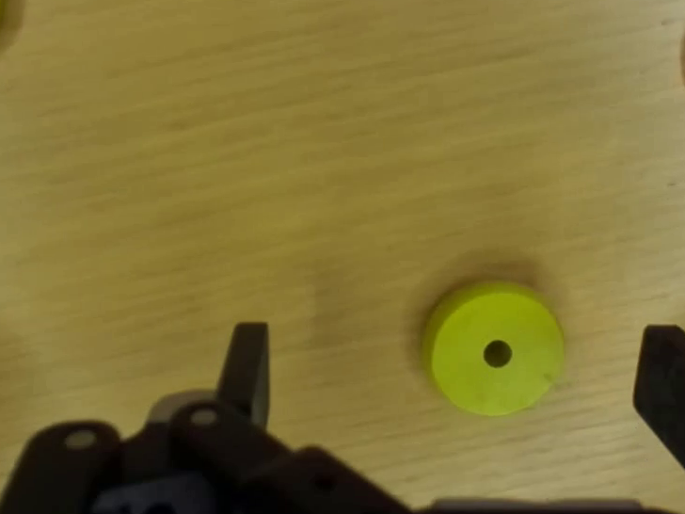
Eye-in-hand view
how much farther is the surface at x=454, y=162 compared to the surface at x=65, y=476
78 mm
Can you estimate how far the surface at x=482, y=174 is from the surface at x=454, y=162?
8 mm
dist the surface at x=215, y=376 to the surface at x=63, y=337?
42 mm
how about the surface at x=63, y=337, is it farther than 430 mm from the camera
No
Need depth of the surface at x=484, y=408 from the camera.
185 mm
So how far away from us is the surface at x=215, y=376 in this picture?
189 mm
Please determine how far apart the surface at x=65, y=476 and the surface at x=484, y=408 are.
117 mm
